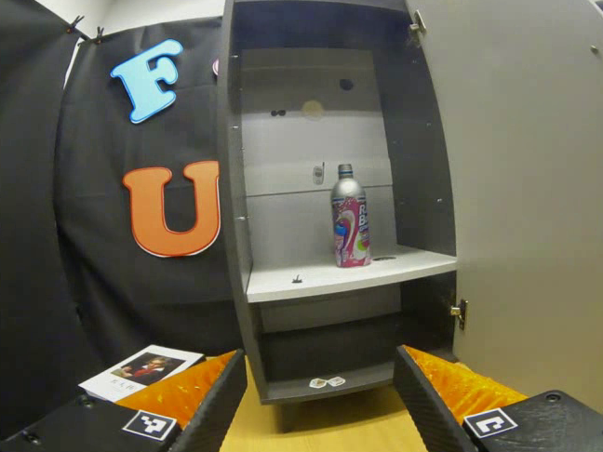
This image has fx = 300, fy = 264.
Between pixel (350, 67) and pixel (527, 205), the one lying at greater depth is pixel (350, 67).
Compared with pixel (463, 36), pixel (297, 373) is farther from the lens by 5.7 inches.
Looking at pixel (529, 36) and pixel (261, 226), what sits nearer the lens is pixel (529, 36).
